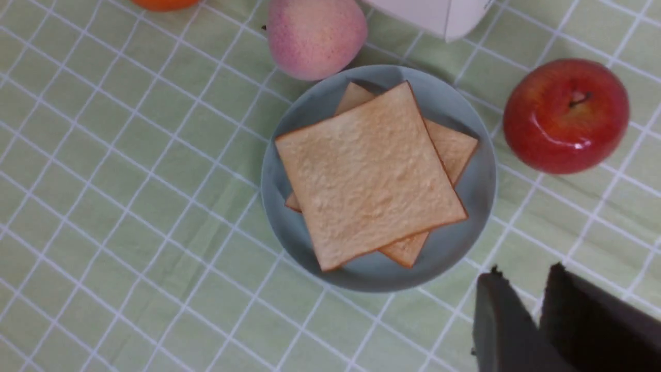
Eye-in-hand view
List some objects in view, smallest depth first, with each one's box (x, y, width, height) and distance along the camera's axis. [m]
- red apple: [503, 58, 126, 116]; 0.305 m
- pink peach: [266, 0, 102, 81]; 0.346 m
- bread slice: [275, 82, 192, 189]; 0.355 m
- bread slice: [285, 83, 194, 185]; 0.362 m
- gray plate: [261, 65, 236, 227]; 0.382 m

